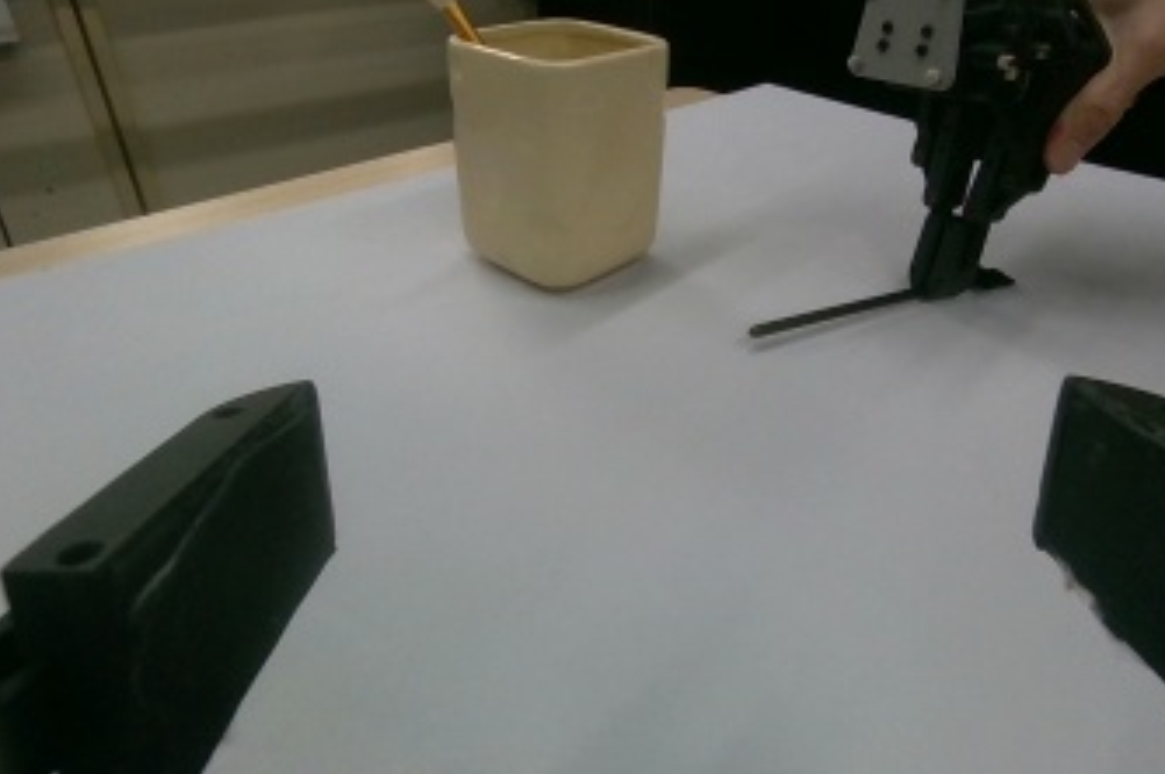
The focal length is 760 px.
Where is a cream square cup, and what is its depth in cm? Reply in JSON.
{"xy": [559, 88], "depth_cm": 31.4}
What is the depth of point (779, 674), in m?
0.203
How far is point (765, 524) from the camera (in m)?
0.249
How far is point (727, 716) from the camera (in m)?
0.193
